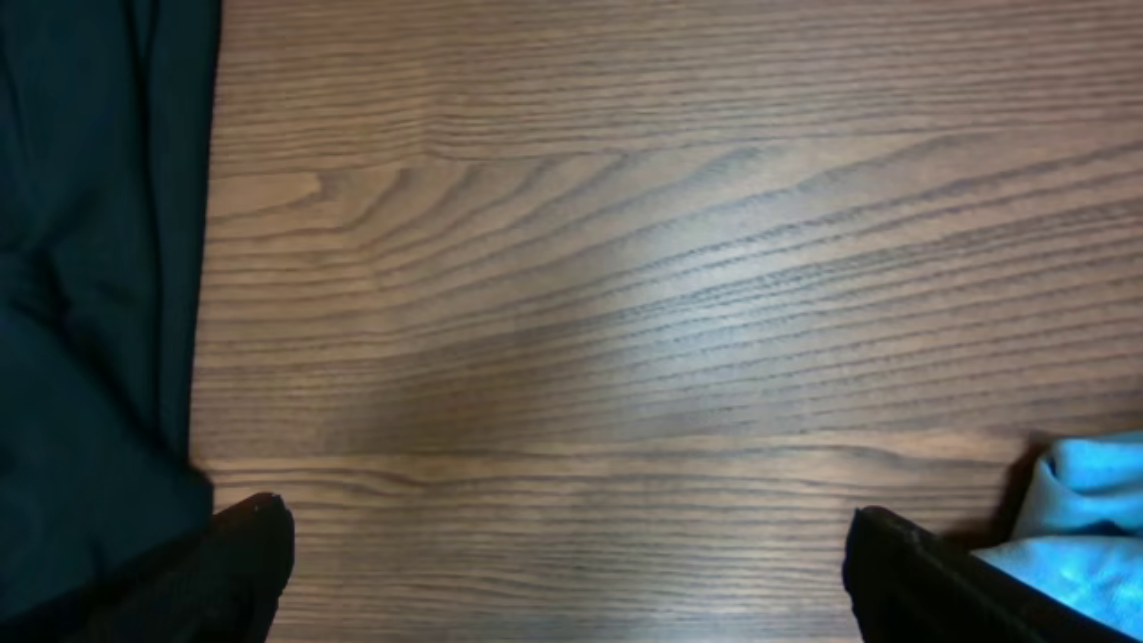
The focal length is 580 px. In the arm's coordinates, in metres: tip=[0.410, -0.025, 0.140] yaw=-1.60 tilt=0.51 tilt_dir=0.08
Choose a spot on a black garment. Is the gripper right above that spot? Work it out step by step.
Black garment: at (104, 59)
Spot straight below the gripper: (591, 423)
Offset right in the picture ≈ -0.208 m
Offset up in the picture ≈ 0.152 m
Picture right, in the arm's axes = (cos(yaw), sin(yaw)) = (cos(-1.60), sin(-1.60)) = (-0.029, -1.000)
Picture up, in the arm's axes = (-sin(yaw), cos(yaw)) = (1.000, -0.029)
Move = offset right × picture right + offset up × picture up = -0.208 × (-0.029, -1.000) + 0.152 × (1.000, -0.029) = (0.158, 0.204) m
New position = tip + move = (0.410, -0.025) + (0.158, 0.204) = (0.568, 0.179) m
Length of the move = √(0.158² + 0.204²) = 0.258 m
Lined up (within 0.02 m)? 0.258 ≥ 0.02, so no
